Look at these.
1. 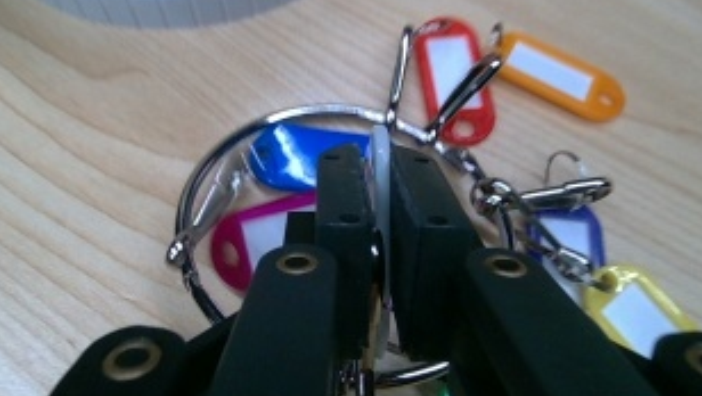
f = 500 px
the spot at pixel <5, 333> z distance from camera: 12.9 cm.
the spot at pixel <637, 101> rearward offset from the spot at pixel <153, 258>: 3.0 cm.
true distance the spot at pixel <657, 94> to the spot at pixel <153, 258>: 17.2 cm.
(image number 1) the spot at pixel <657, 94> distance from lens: 17.1 cm.
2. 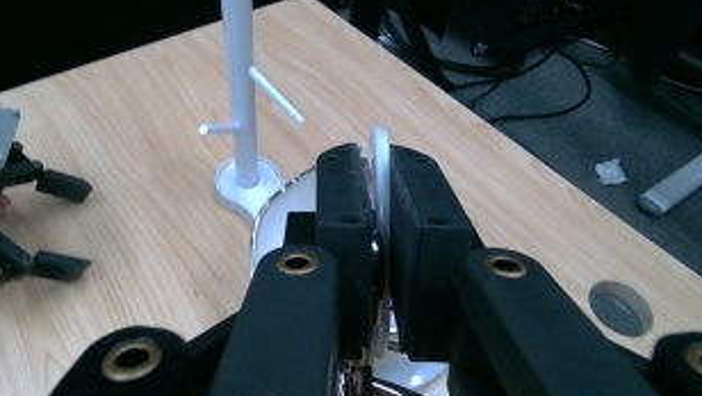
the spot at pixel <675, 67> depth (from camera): 181.2 cm.
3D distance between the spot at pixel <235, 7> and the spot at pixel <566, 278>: 33.7 cm.
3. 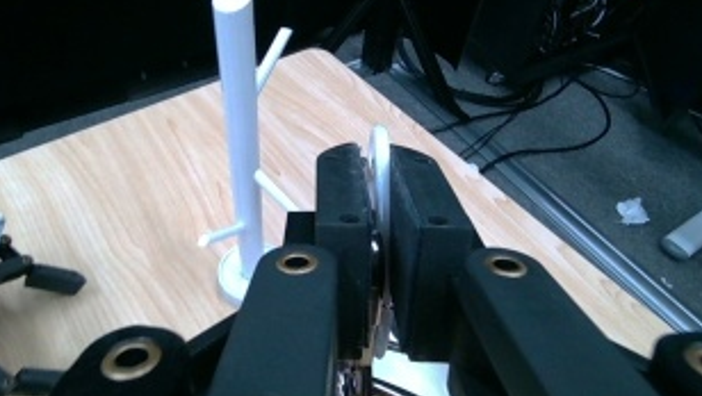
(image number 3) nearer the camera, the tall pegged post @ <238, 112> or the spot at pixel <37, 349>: The tall pegged post @ <238, 112>.
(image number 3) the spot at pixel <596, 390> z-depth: 5.2 cm.
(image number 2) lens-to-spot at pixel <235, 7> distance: 30.7 cm.
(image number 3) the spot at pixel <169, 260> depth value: 43.1 cm.
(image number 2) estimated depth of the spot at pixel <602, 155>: 149.3 cm.
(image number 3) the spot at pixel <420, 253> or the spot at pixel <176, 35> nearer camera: The spot at pixel <420, 253>.
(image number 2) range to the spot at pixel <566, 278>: 42.5 cm.
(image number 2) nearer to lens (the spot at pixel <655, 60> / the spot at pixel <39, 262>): The spot at pixel <39, 262>.
